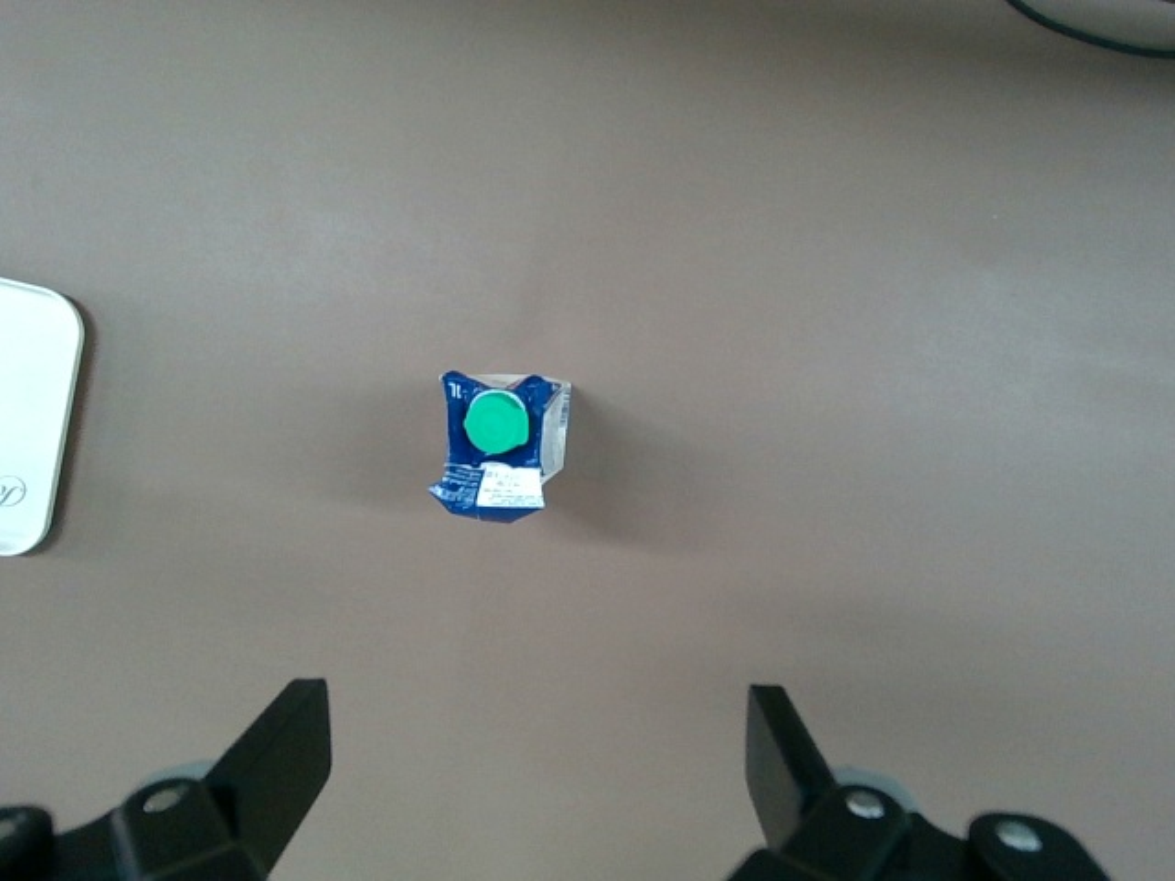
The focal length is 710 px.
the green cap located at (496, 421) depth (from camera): 14.8 inches
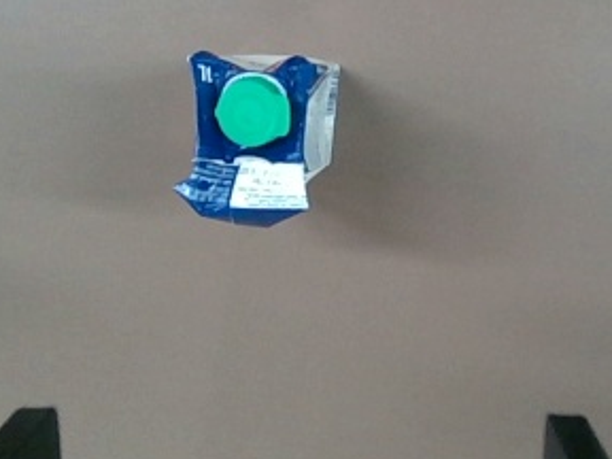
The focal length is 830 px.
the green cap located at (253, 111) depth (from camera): 14.8 inches
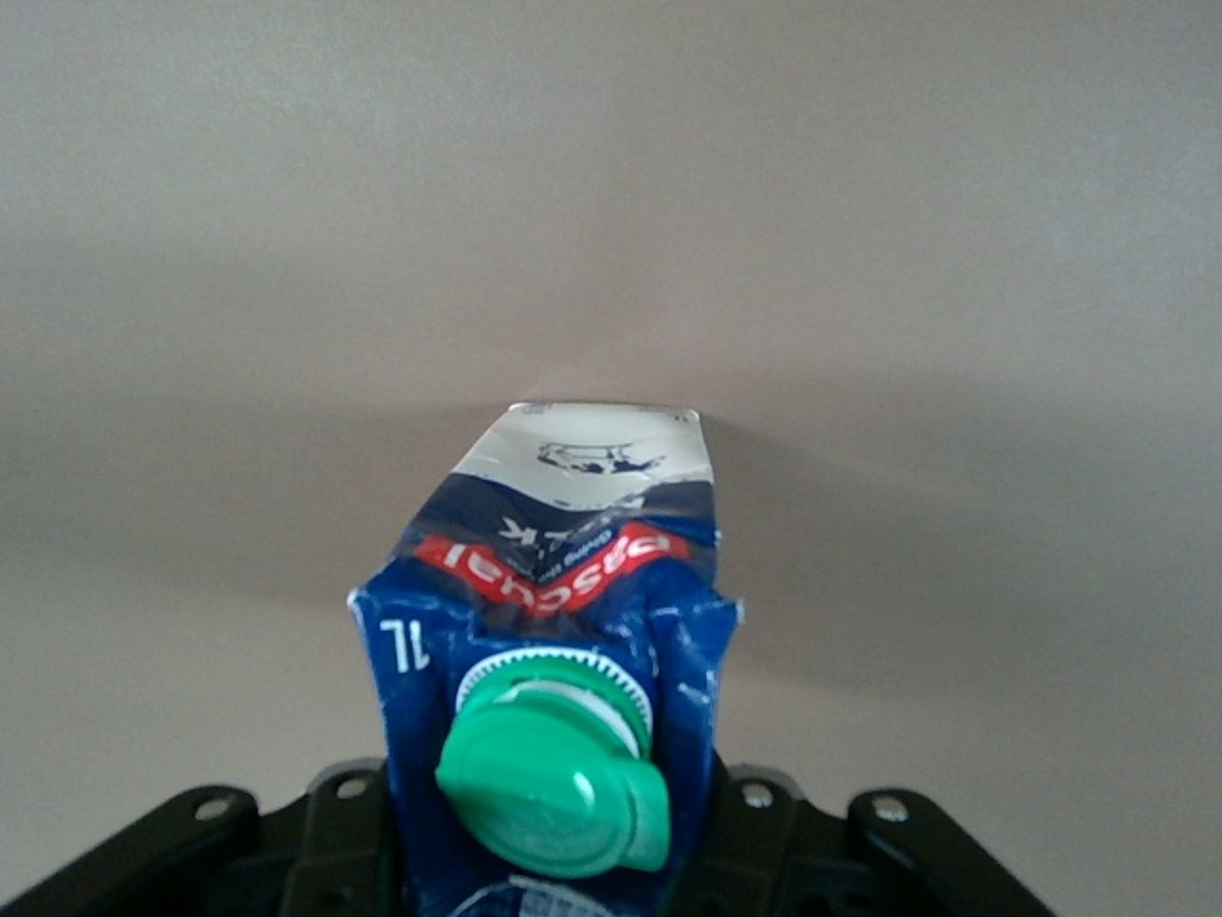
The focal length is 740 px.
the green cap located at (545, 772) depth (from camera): 4.4 inches
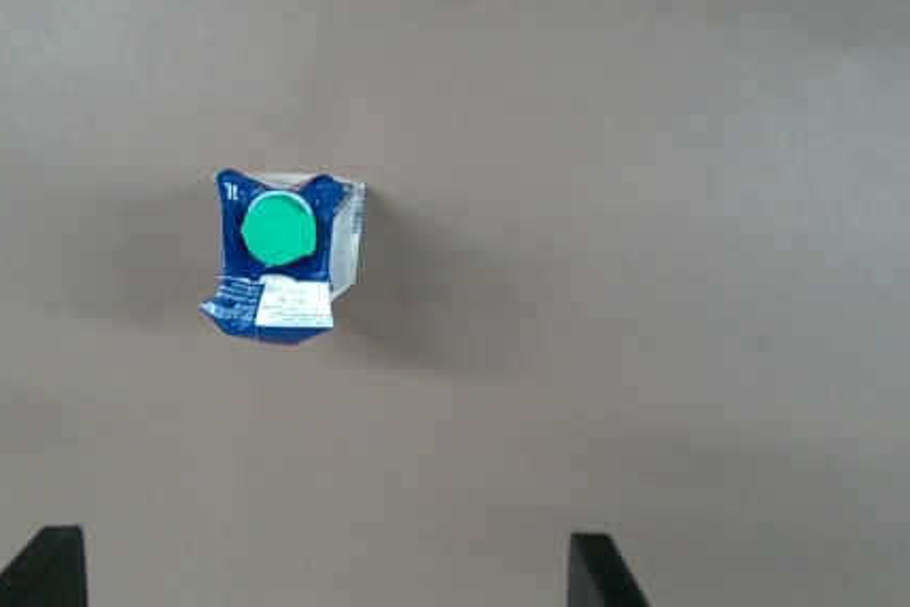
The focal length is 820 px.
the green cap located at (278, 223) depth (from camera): 14.8 inches
